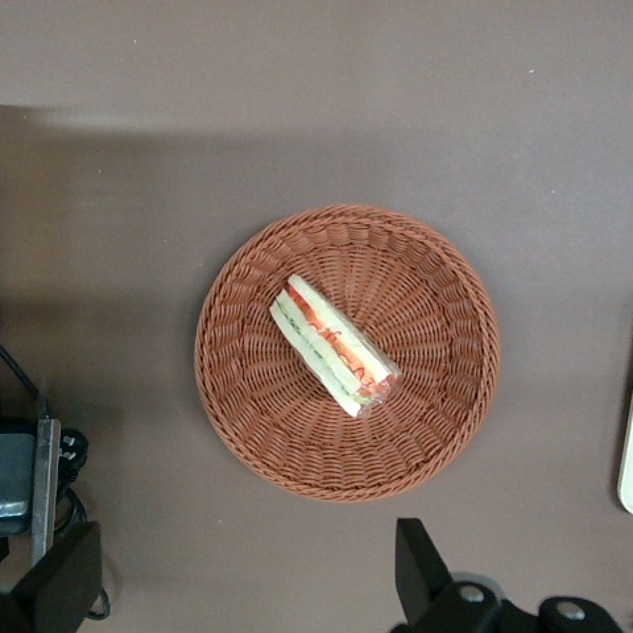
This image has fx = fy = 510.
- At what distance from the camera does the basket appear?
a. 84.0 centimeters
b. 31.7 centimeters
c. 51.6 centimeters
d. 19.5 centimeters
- c
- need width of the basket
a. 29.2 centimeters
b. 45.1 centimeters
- a
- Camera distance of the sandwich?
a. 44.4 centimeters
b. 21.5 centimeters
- a
